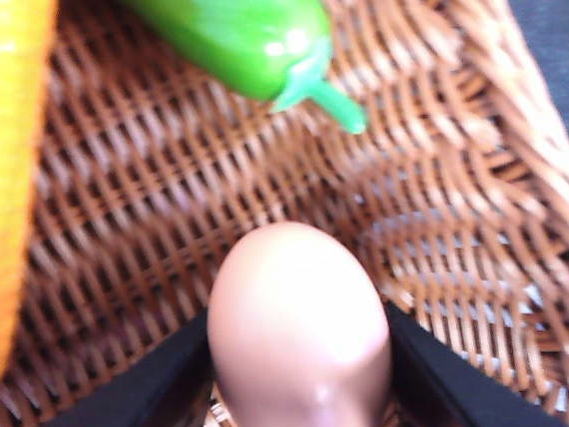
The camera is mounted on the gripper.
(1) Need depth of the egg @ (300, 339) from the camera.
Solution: Around 8.9 centimetres.
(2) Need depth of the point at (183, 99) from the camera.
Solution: Around 13.4 centimetres.
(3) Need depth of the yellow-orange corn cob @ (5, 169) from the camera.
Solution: Around 9.2 centimetres.
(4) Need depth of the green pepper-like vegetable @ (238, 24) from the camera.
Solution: Around 10.3 centimetres.
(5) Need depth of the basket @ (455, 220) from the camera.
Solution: Around 12.1 centimetres.
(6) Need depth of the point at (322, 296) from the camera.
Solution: Around 9.4 centimetres.
